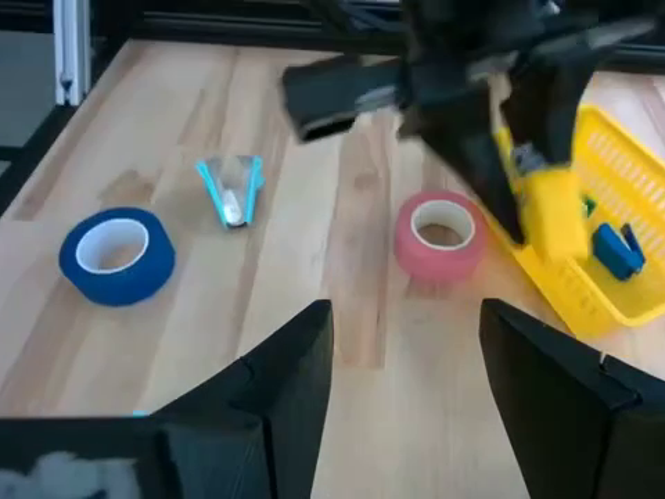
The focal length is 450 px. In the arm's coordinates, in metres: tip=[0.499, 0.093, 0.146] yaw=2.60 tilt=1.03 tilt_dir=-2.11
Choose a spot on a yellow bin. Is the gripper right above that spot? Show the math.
Yellow bin: at (654, 221)
Going straight down, the gripper lands at: (397, 470)
Gap right in the picture ≈ 0.176 m
Gap up in the picture ≈ 0.148 m
Picture right, in the arm's axes = (cos(yaw), sin(yaw)) = (cos(2.60), sin(2.60)) = (-0.857, 0.516)
Picture up, in the arm's axes = (-sin(yaw), cos(yaw)) = (-0.516, -0.857)
Move = gap right × picture right + gap up × picture up = 0.176 × (-0.857, 0.516) + 0.148 × (-0.516, -0.857) = (-0.227, -0.036) m
New position = tip + move = (0.499, 0.093) + (-0.227, -0.036) = (0.272, 0.057) m
Distance to move = √((-0.227)² + (-0.036)²) = 0.230 m
Lined up (within 0.02 m)? 0.230 ≥ 0.02, so no
